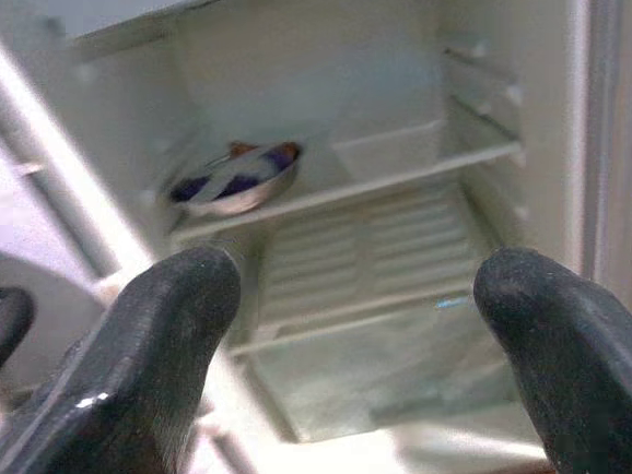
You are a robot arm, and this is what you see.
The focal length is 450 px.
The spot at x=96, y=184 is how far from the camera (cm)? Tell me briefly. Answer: It's 41.1 cm away.
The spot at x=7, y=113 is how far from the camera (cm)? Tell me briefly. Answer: It's 34.8 cm away.
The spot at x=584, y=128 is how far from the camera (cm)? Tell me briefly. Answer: It's 32.0 cm away.
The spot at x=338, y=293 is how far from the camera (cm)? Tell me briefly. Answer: It's 58.4 cm away.
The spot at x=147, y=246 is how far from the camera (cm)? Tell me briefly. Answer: It's 46.4 cm away.
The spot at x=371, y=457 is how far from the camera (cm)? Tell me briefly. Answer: It's 64.7 cm away.
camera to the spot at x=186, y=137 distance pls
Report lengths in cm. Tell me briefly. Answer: Depth: 61.2 cm.
